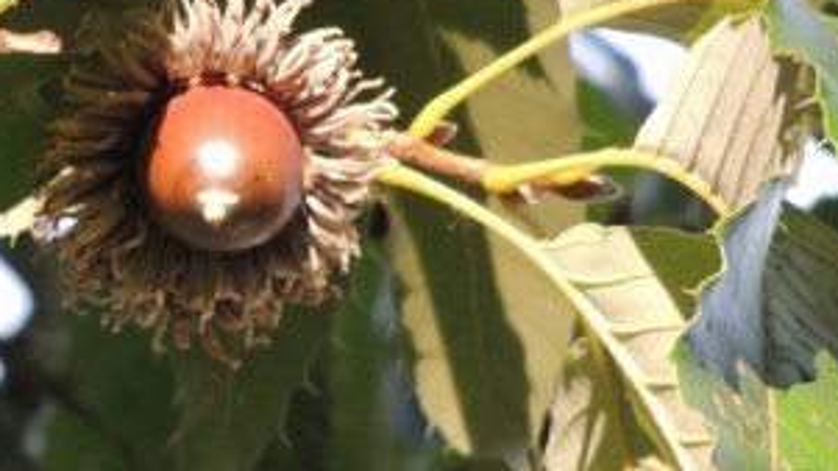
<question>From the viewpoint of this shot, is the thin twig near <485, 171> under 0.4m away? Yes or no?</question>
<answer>Yes.</answer>
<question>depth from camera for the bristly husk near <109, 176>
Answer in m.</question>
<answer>Roughly 0.276m.</answer>
